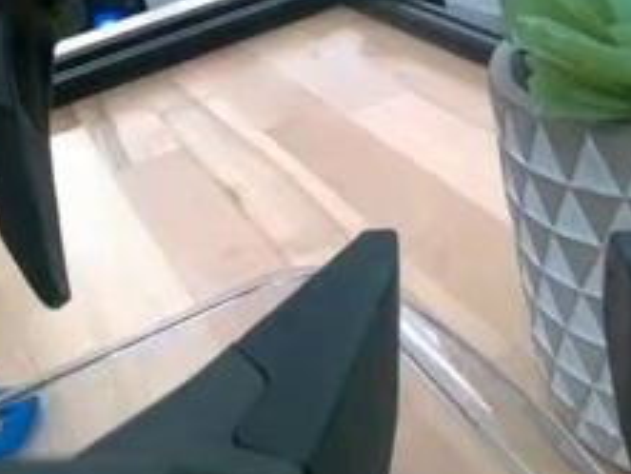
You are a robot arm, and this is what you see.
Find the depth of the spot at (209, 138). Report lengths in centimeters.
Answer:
62.0 centimeters
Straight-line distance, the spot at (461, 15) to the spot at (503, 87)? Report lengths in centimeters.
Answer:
44.3 centimeters
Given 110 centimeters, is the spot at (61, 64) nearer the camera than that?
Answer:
Yes
